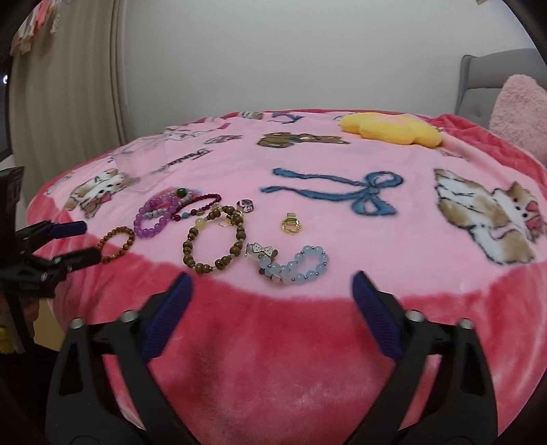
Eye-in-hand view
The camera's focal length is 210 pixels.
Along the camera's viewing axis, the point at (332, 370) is nine centimetres out.
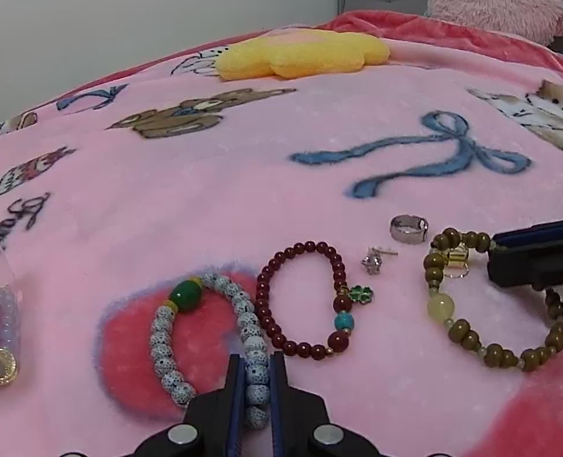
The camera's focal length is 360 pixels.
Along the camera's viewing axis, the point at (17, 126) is sixty-six centimetres out.
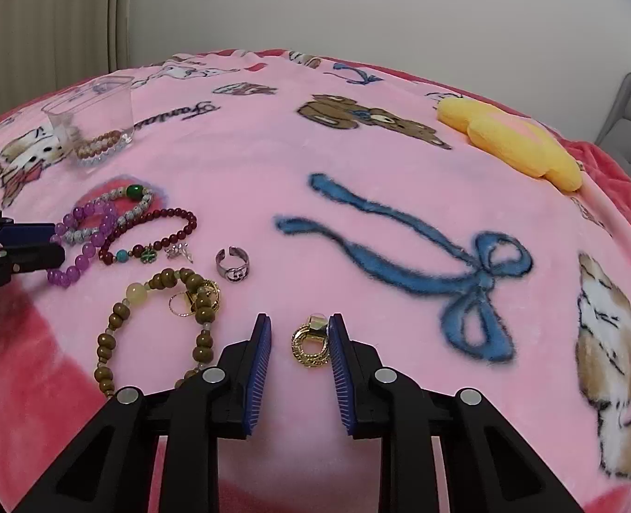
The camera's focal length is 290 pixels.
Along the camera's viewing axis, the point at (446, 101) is forty-seven centimetres out.
